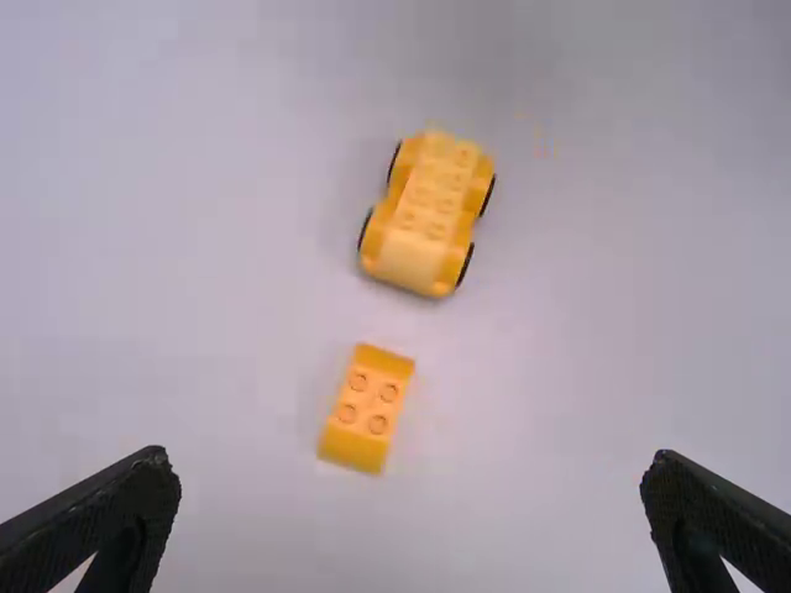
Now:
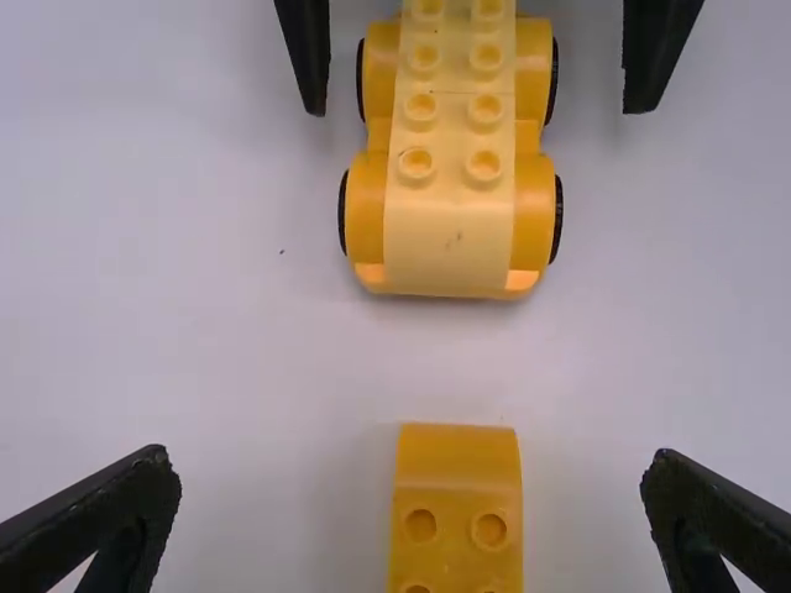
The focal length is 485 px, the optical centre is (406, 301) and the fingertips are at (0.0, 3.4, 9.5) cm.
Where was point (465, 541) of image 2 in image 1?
[377, 394]
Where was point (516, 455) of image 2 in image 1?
[412, 369]
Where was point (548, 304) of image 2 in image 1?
[452, 307]
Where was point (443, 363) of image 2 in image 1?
[391, 321]
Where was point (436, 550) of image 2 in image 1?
[363, 394]
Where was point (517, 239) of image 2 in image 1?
[442, 267]
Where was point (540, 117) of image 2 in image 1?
[476, 212]
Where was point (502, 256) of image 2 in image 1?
[433, 274]
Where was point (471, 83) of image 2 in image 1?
[445, 189]
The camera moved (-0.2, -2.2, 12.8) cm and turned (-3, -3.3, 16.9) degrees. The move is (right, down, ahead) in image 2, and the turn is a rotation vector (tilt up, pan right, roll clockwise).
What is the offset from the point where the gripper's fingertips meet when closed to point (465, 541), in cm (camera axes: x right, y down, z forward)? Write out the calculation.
Match in image 1: (377, 394)
Lens distortion: small
Corrected for the turn = (377, 394) rotated by (3, 3.3, -16.9) degrees = (429, 369)
Parallax in y = 369 - 541 = -172 px
Pixels from centre = 369 - 301 = 68 px
Depth = (focal length · move down - pixels from centre · move ahead) / parallax = (485 · (-2.2) - 68 · 12.8) / (-172) = (-1067 - 870.4) / (-172) = -1937.4 / (-172) = 11.3 cm
Right of the camera = (x - centre x) · depth / focal length = (465 - 406) · 11.3 / 485 = 1.4 cm
Down from the camera = (y - centre y) · depth / focal length = (541 - 301) · 11.3 / 485 = 5.6 cm
From the fingertips = (right, down, depth) - fingertips = (1.4, 5.6, 11.3) - (0.0, 3.4, 9.5) = (1.4, 2.2, 1.8) cm
Between the fingers? no
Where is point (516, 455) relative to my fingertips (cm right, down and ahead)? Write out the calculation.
Match in image 1: (412, 369)
Lens distortion: small
Corrected for the turn = (412, 369) rotated by (3, 3.3, -16.9) degrees = (455, 335)
Parallax in y = 335 - 455 = -120 px
Pixels from centre = 335 - 301 = 34 px
Depth = (focal length · move down - pixels from centre · move ahead) / parallax = (485 · (-2.2) - 34 · 12.8) / (-120) = (-1067 - 435.2) / (-120) = -1502.2 / (-120) = 12.5 cm
Right of the camera = (x - centre x) · depth / focal length = (516 - 406) · 12.5 / 485 = 2.8 cm
Down from the camera = (y - centre y) · depth / focal length = (455 - 301) · 12.5 / 485 = 4.0 cm
From the fingertips = (right, down, depth) - fingertips = (2.8, 4.0, 12.5) - (0.0, 3.4, 9.5) = (2.8, 0.6, 3.0) cm
Between the fingers? no
